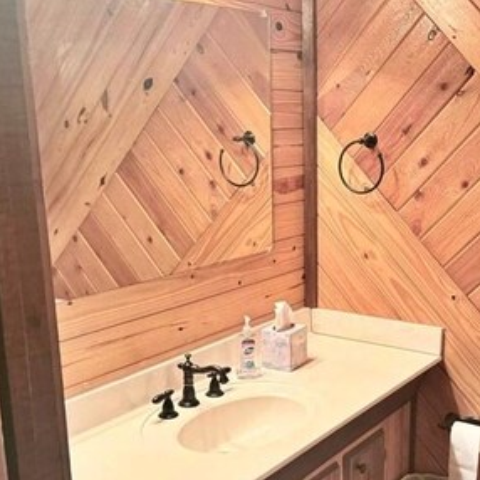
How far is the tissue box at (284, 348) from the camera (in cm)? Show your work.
Opposite edges: (292, 326), (291, 371)
Real span ≈ 15.2 cm
Apparent span = √((292 − 291)² + (371 − 326)²) = 45 px
Focal length ≈ 720 px
Distance from the camera = focal length × real span / apparent span = 720 × 15.2 / 45 = 243.2 cm
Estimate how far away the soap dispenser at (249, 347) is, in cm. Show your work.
Opposite edges: (249, 317), (246, 378)
Real span ≈ 20.2 cm
Apparent span = √((249 − 246)² + (378 − 317)²) = 61 px
Distance from the camera = focal length × real span / apparent span = 720 × 20.2 / 61 = 238.4 cm
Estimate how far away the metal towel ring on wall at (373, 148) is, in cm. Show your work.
Opposite edges: (365, 133), (365, 195)
Real span ≈ 22.1 cm
Apparent span = 195 − 133 = 62 px
Distance from the camera = focal length × real span / apparent span = 720 × 22.1 / 62 = 256.6 cm
